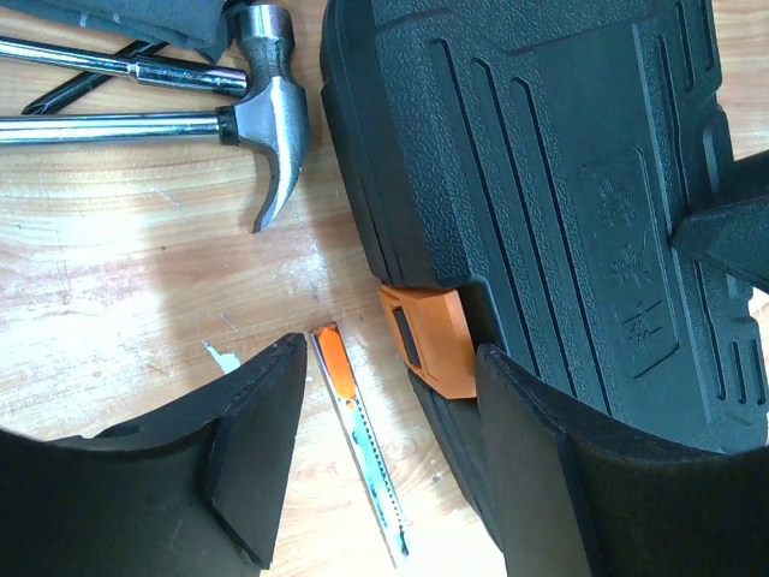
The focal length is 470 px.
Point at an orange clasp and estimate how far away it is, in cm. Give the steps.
Location: (427, 339)
Edges: (417, 290), (448, 398)
Size in pixels = √((448 − 417)² + (398 − 290)²) = 112 px
True size ≈ 3.6 cm
Depth = focal length × true size ÷ size in pixels = 470 × 3.6 ÷ 112 = 15.1 cm
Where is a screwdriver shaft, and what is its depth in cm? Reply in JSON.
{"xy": [120, 66], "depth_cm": 14.4}
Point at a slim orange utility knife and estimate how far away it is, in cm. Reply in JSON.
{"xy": [358, 445], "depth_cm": 19.8}
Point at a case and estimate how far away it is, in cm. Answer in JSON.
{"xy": [541, 168], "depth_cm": 14.2}
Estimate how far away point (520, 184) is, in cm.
13.9
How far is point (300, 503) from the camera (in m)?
0.193
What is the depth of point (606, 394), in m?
0.160
